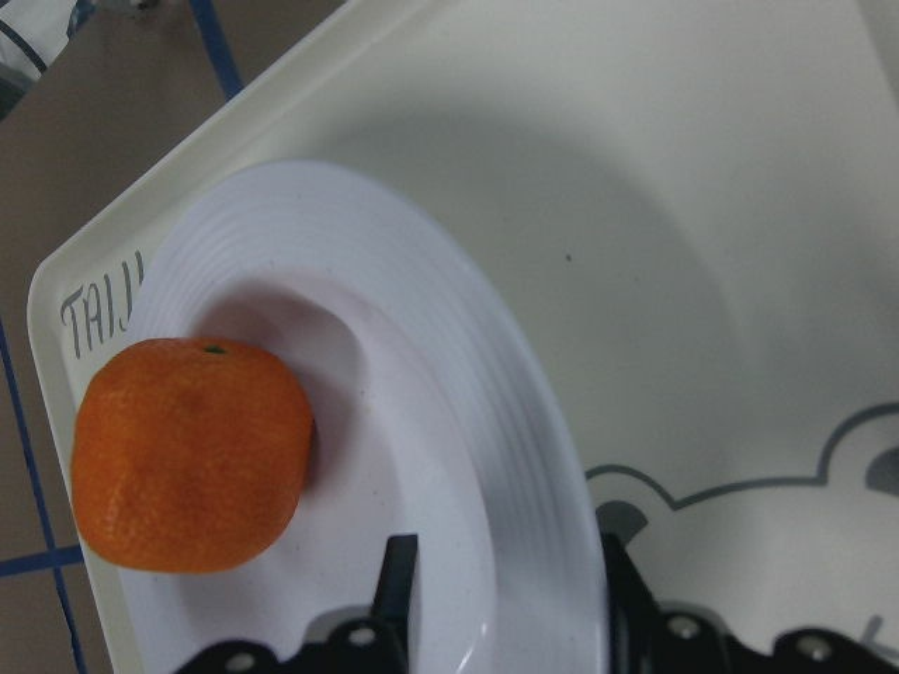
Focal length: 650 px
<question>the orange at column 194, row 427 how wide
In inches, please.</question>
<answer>Just about 2.6 in.</answer>
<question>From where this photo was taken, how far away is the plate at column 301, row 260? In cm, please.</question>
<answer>The camera is 16.9 cm from the plate at column 301, row 260.</answer>
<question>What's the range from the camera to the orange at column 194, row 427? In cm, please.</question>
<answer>It's roughly 18.1 cm from the lens.</answer>
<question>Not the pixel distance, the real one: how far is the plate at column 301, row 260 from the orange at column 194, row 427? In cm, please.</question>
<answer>Straight line: 5.7 cm.</answer>
